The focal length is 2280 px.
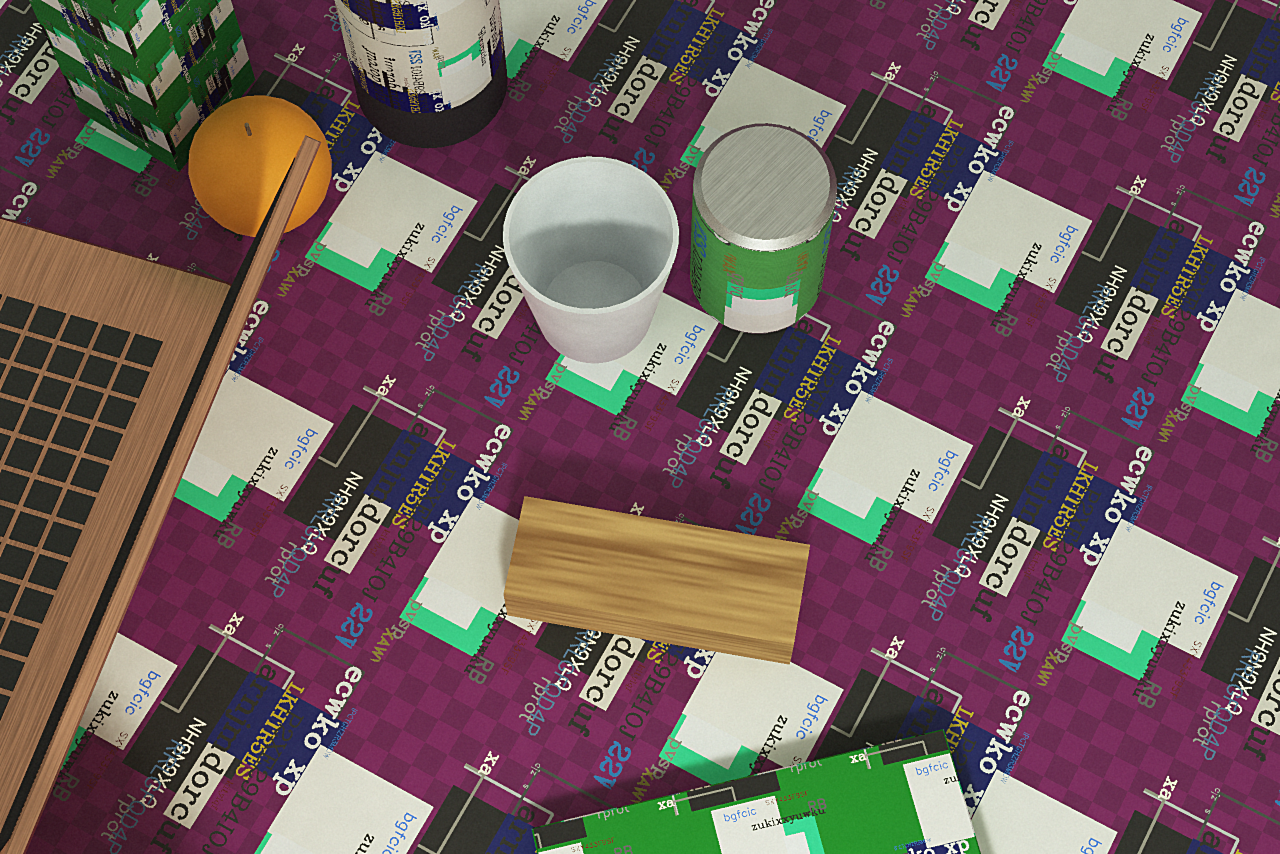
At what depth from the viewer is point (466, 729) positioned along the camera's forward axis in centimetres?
117.4

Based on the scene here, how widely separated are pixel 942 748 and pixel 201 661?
1.263ft

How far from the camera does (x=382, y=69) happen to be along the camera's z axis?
1229mm

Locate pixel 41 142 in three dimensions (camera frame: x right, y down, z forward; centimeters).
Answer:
(-34.3, -16.3, 130.4)

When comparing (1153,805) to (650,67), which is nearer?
(1153,805)

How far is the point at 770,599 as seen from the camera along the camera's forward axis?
116.2 centimetres

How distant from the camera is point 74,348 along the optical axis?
124.2 centimetres

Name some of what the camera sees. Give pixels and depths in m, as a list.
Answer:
- cup [591, 254]: 1.265 m
- can [761, 227]: 1.159 m

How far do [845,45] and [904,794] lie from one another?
44.8 cm

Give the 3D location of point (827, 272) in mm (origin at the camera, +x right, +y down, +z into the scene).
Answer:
(105, -86, 1271)

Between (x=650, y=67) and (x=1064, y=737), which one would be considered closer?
(x=1064, y=737)

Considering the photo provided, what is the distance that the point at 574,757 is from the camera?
116.8cm

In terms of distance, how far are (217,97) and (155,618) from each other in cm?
30.1

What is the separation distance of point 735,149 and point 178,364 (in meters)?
0.325

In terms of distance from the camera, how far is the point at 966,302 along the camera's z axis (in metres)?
1.264

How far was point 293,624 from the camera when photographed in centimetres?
119.5

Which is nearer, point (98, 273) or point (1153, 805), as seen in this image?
point (1153, 805)

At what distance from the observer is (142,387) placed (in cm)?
123.2
